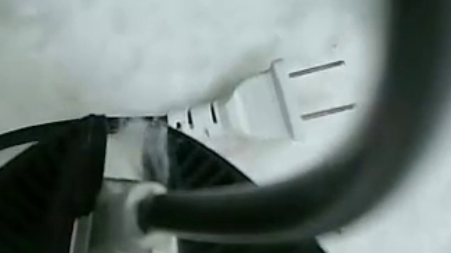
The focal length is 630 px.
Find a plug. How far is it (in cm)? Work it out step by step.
Position in the image: (288, 98)
Edge pixels: (261, 72), (261, 138)
Apparent span = 138 − 72 = 66 px
Physical span ≈ 1.9 cm
Depth = focal length × physical span / apparent span = 630 × 1.9 / 66 = 18.1 cm
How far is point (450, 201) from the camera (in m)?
0.179
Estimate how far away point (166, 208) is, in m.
0.112
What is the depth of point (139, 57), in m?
0.202
